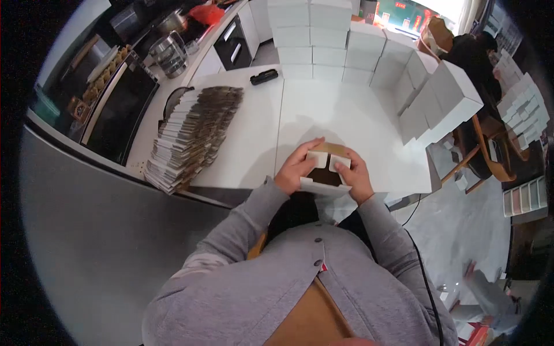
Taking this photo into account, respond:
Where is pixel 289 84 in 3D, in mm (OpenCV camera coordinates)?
(-4, -346, 606)

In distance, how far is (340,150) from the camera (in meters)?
0.433

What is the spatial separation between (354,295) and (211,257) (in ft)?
0.975

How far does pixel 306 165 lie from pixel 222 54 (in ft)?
4.118

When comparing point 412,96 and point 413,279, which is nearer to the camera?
point 413,279

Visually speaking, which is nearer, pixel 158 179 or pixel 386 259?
pixel 386 259

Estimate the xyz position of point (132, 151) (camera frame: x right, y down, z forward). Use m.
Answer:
(-0.719, -0.113, 0.557)

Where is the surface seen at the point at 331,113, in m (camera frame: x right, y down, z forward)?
(0.141, -0.218, 0.579)

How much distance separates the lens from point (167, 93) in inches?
25.71

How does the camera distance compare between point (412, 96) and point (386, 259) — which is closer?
point (386, 259)

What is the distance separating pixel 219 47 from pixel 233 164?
3.482ft

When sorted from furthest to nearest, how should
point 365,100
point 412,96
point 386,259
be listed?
point 365,100 → point 412,96 → point 386,259

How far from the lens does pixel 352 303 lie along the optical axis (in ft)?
0.660

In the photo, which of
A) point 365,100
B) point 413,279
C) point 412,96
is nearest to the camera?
point 413,279

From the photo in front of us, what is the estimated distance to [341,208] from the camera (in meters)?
1.328

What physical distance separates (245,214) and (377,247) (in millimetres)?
340

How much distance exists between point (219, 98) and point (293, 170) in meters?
0.331

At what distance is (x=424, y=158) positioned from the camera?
49.4 cm

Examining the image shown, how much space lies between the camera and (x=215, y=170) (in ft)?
1.800

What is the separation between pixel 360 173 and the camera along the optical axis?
41.7 centimetres

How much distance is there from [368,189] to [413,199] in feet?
1.870

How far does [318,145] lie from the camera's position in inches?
17.23

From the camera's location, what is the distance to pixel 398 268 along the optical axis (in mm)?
334
